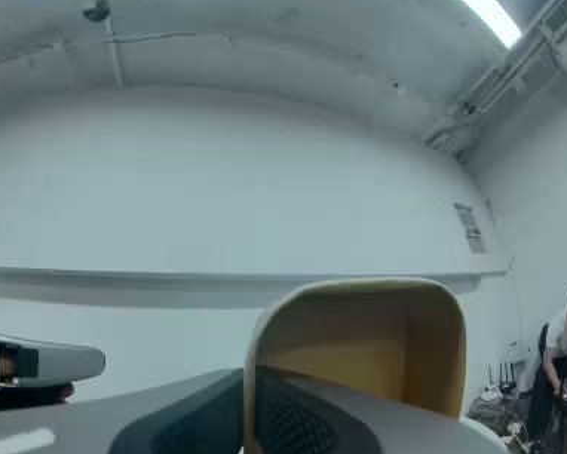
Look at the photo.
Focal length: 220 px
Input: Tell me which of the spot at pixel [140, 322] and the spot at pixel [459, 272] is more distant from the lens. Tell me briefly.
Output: The spot at pixel [459, 272] is farther.
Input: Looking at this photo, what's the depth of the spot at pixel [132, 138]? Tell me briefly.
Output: About 1.38 m from the camera.
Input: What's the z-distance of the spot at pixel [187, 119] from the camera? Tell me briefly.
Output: About 1.59 m.
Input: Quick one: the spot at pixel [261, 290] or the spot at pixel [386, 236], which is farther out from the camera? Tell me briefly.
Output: It's the spot at pixel [386, 236].
